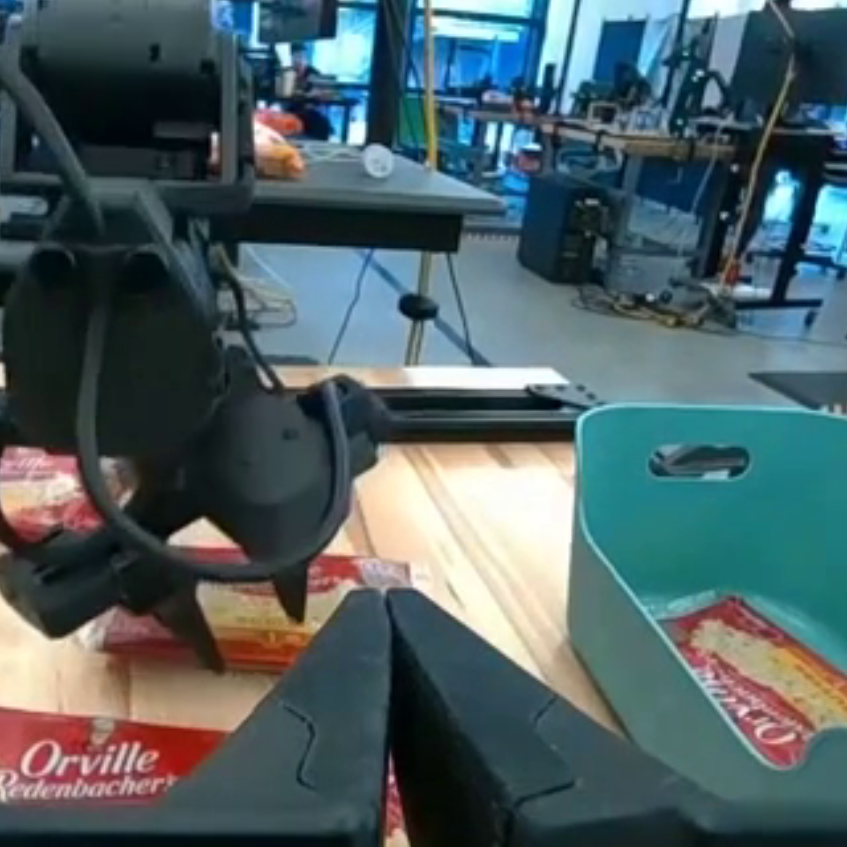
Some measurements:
The red popcorn packet at [784, 694] lies ahead of the gripper tips, along the gripper axis, by 25.4 cm.
With respect to the fingers, the red popcorn packet at [784, 694] is located on the right.
In the gripper frame, the vertical correction needed to align with the red popcorn packet at [784, 694] is 19.1 cm down.
